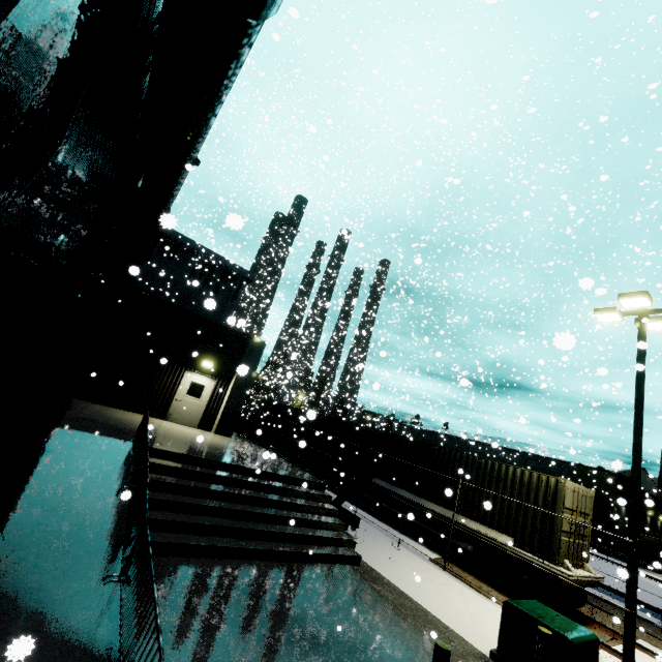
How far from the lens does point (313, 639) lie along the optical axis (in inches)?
222

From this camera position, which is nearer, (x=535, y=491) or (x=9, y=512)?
(x=9, y=512)

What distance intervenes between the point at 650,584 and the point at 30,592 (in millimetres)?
37866

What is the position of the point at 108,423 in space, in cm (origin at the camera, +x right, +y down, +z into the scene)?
(-688, 286, 1021)

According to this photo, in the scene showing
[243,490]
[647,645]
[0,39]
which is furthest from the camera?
[647,645]

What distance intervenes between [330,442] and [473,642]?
48.1 ft

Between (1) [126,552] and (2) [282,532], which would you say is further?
(2) [282,532]

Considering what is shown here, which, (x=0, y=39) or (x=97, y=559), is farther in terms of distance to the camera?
(x=97, y=559)

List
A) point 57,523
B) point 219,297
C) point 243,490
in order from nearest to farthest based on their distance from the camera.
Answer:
point 57,523 → point 243,490 → point 219,297

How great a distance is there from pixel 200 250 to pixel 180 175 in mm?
23636

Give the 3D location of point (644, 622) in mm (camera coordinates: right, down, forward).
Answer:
(12152, 11271, 12812)

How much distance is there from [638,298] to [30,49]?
542 inches

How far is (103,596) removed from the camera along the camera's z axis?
4434mm

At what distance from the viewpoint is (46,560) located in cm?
456

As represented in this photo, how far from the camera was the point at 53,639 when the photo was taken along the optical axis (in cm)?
371

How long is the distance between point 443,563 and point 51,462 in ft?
42.5

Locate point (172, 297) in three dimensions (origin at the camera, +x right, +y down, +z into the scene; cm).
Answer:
(-1463, -310, 3050)

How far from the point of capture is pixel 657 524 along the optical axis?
141 ft

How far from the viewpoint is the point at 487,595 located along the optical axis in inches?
424

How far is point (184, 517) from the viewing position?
7.71m

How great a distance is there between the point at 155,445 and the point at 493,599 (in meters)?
10.2

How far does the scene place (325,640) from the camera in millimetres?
5707

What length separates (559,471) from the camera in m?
38.0
